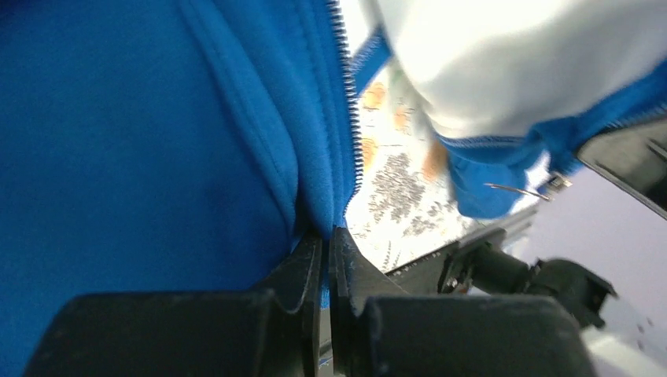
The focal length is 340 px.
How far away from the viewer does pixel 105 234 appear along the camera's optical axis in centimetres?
12.2

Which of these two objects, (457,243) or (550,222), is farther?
(550,222)

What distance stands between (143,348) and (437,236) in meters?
0.37

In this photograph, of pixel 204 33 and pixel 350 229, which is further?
pixel 350 229

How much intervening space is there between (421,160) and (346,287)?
222 mm

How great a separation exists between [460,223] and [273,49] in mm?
348

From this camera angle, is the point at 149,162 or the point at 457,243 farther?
the point at 457,243

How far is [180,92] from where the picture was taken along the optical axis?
0.392 ft

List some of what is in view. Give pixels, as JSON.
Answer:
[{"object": "zipper teeth", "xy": [351, 96]}]

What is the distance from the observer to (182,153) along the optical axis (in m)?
0.13

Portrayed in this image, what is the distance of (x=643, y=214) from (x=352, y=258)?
73.0cm

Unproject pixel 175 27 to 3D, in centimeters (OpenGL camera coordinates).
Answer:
(-5.4, 5.6, -11.3)

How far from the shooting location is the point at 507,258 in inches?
17.89

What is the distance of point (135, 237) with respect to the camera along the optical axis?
0.417 ft

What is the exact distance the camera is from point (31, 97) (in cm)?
10.2

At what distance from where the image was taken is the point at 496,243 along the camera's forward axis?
52.4 cm

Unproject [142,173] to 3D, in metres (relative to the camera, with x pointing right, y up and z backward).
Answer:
(-0.070, 0.007, -0.123)

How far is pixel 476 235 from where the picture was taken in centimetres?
46.5
